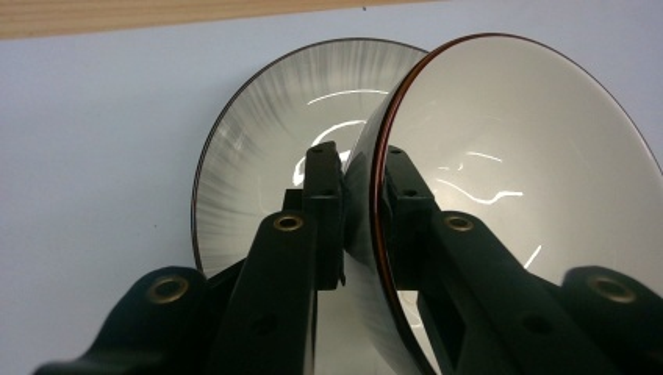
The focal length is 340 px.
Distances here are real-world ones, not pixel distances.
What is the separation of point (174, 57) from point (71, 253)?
4.23 inches

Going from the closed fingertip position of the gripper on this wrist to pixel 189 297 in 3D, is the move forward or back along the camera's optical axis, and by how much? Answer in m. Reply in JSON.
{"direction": "back", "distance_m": 0.052}

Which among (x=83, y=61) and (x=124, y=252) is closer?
(x=124, y=252)

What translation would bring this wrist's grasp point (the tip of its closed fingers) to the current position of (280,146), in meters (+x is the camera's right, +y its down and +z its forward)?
(-0.030, -0.016, 0.060)

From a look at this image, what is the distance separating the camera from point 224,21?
0.194m

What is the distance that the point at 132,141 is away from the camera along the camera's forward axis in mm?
160

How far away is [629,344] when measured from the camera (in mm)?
45

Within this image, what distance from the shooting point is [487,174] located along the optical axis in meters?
0.131

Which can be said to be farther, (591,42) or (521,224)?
(591,42)

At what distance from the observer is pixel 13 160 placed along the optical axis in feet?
0.473

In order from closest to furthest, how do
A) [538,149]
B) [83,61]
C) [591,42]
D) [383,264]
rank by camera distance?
[383,264] < [538,149] < [83,61] < [591,42]

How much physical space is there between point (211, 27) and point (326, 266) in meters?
0.169

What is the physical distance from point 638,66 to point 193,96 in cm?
36.4

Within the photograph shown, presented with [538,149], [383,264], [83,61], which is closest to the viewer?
[383,264]

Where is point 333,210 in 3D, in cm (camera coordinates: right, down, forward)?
(0.0, 0.5, 7.8)

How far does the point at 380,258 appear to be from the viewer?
72 millimetres

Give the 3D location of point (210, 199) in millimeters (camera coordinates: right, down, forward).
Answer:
(-48, 5, 135)

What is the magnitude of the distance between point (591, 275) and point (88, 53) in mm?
214

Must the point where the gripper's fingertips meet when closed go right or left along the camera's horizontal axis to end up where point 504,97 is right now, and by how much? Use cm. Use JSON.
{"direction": "right", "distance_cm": 5.2}

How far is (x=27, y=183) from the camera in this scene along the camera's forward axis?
5.62 inches

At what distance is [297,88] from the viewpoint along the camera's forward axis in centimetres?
17.0

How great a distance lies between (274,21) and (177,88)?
7.3 cm

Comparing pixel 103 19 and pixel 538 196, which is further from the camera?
pixel 103 19

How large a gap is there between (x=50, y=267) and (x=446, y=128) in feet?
0.539

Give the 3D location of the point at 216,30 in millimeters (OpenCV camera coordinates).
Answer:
(-65, -89, 191)

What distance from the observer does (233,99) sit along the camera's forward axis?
0.478 feet

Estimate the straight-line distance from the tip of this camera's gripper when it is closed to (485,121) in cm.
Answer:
5.5
